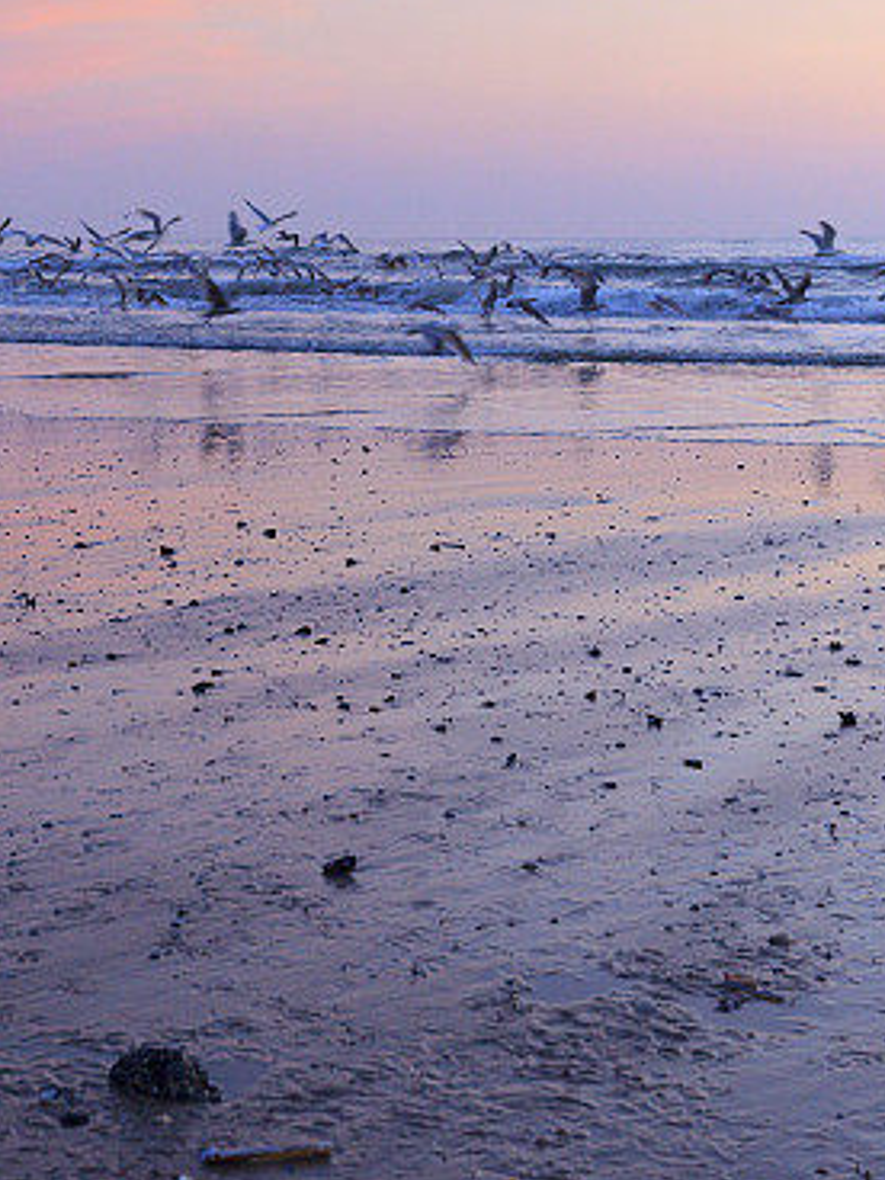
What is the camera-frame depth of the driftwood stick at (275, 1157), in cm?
327.0
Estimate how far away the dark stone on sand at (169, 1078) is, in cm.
349.6
